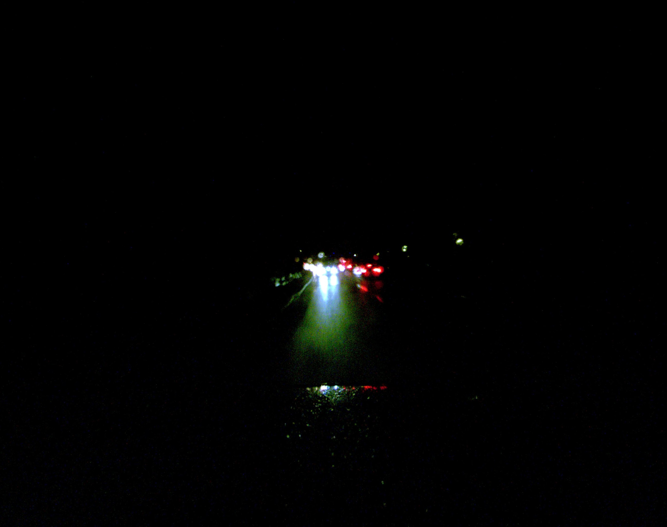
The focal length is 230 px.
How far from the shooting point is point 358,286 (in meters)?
15.7

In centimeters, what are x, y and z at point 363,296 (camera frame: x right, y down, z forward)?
(134, 143, 1098)

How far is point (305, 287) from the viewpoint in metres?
15.7

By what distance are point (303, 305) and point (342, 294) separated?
3.36m

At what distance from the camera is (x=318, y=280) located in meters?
23.7

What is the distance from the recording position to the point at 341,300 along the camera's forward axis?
1018 centimetres

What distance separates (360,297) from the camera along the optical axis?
35.2 feet

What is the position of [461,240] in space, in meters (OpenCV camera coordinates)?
(34.01, -6.97, 62.90)

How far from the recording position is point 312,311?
8.45 meters

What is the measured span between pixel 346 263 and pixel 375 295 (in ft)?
104

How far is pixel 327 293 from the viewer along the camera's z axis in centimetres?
1320

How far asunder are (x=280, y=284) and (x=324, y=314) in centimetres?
846

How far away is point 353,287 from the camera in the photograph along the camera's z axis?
1544cm

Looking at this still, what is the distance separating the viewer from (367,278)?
20534 millimetres

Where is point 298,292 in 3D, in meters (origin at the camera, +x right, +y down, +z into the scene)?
(-1.94, 1.44, 12.71)
